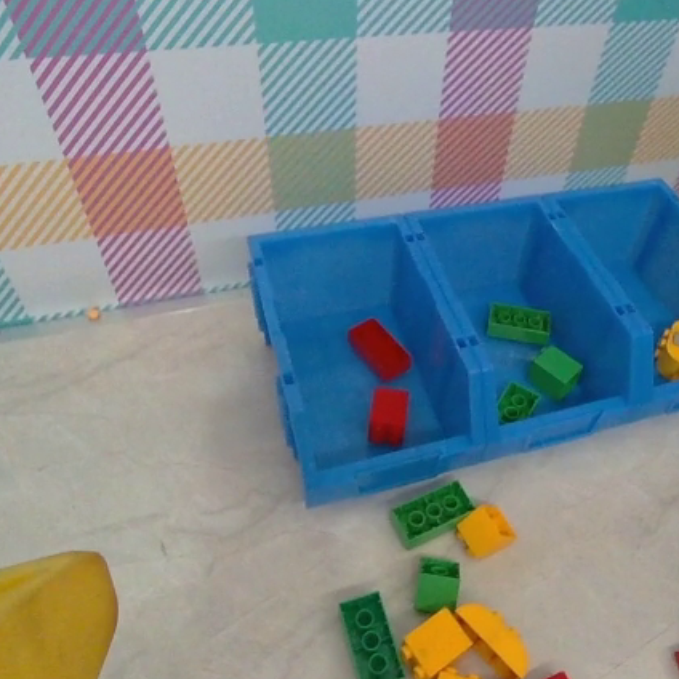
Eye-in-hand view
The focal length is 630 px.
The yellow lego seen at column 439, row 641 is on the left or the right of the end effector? right
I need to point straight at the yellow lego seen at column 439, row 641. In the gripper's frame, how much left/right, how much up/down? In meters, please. 0.012 m right / 0.307 m down
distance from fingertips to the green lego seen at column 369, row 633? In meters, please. roughly 0.398 m
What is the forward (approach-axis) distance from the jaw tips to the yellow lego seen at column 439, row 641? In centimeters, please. roughly 23.7 cm
